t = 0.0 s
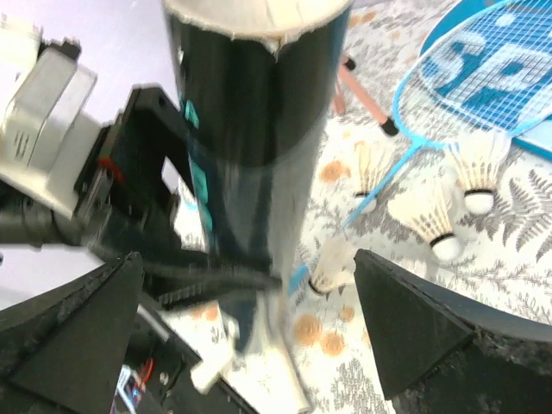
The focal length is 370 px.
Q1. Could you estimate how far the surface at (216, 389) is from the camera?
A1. 499 mm.

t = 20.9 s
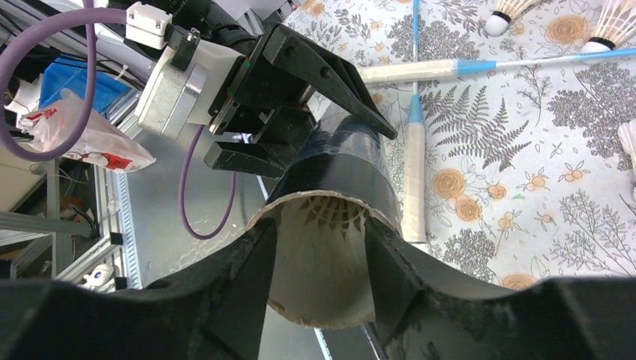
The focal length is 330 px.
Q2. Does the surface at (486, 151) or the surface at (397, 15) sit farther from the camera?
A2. The surface at (397, 15).

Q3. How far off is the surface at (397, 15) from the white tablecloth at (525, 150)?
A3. 297 mm.

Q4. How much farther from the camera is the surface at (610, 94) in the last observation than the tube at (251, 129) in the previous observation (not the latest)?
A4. 224 mm.

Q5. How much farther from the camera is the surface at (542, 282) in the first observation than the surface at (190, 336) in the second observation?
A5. 295 mm.

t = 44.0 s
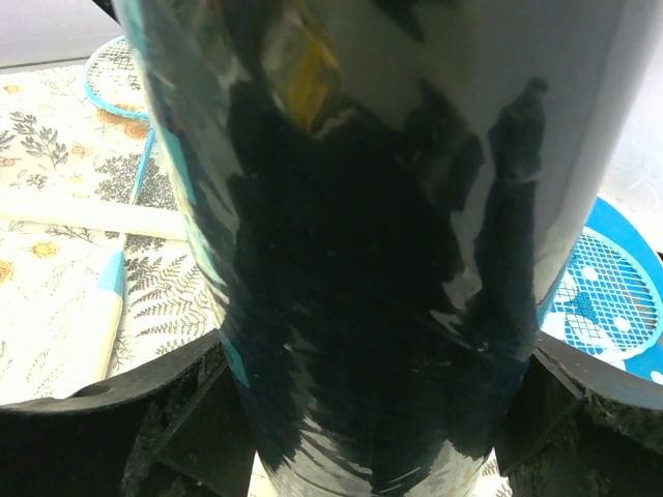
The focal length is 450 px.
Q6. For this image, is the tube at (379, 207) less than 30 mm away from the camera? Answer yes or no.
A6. No.

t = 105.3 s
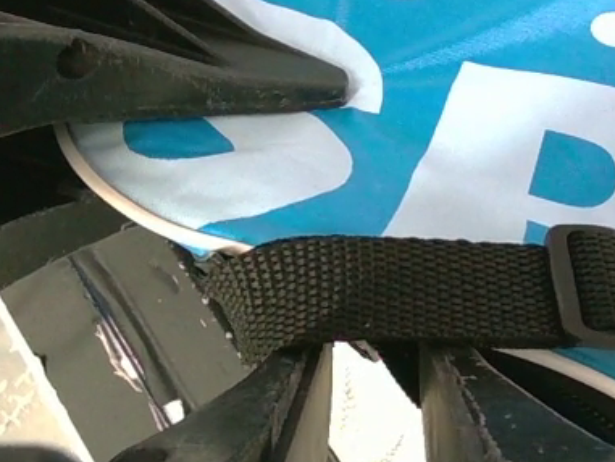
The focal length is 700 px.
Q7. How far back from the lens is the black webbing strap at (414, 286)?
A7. 123 mm.

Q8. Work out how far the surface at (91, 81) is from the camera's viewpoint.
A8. 145 mm.

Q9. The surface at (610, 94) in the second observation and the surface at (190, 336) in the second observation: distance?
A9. 476 mm.

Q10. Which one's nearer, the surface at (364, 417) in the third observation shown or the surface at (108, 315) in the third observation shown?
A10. The surface at (364, 417) in the third observation shown.

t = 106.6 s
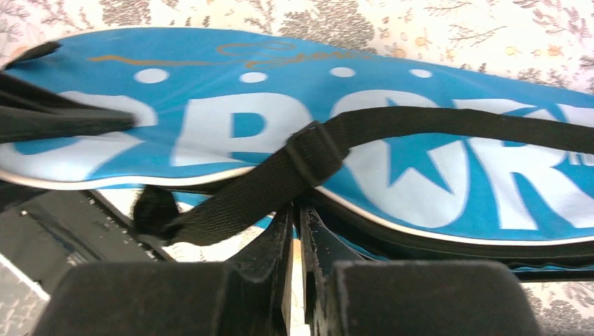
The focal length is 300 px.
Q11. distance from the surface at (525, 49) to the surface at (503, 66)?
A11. 26 mm.

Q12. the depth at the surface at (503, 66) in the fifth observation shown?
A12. 300 mm.

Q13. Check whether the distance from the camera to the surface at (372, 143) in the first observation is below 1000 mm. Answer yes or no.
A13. Yes.

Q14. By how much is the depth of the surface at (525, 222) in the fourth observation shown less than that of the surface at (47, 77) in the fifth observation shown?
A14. 31 mm.

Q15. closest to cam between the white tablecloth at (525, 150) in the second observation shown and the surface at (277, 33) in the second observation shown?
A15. The surface at (277, 33) in the second observation shown.

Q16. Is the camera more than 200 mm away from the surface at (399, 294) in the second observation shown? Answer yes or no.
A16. No.

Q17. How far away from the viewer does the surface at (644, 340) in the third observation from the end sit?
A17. 423 mm.

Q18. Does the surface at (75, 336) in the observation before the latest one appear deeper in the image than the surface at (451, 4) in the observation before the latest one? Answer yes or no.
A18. Yes.

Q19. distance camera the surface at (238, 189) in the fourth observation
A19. 154 mm.

